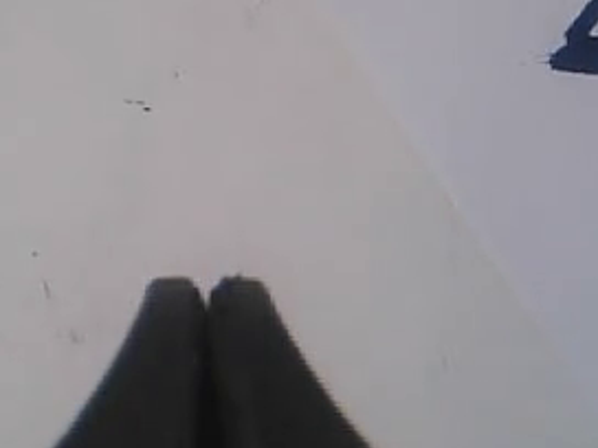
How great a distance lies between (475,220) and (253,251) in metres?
0.057

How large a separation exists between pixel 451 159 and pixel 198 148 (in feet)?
0.226

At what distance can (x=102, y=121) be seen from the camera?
12.02 inches

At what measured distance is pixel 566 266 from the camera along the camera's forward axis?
27.7 centimetres

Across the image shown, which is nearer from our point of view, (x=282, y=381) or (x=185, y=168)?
(x=282, y=381)

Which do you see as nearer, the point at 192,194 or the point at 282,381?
the point at 282,381

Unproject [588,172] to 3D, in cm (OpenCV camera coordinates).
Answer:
(7.6, -1.4, 29.7)

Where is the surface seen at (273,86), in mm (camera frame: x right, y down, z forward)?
(-7, -40, 316)

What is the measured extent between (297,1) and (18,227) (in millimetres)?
119

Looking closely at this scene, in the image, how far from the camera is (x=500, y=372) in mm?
257

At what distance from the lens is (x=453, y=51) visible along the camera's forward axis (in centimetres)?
32.6

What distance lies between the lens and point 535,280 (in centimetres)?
27.4

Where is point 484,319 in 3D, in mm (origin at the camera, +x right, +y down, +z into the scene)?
(43, 22, 266)

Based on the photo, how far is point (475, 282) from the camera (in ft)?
0.895

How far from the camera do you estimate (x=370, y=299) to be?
268 mm

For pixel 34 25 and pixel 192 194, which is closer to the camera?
pixel 192 194

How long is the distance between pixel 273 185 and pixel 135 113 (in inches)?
1.91

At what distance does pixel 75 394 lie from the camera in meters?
0.250

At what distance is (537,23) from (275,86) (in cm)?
8.4

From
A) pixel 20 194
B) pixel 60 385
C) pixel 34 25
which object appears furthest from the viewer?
pixel 34 25

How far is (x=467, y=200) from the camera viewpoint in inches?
11.40

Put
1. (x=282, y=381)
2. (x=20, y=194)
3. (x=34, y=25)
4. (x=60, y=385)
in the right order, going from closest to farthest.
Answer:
(x=282, y=381)
(x=60, y=385)
(x=20, y=194)
(x=34, y=25)
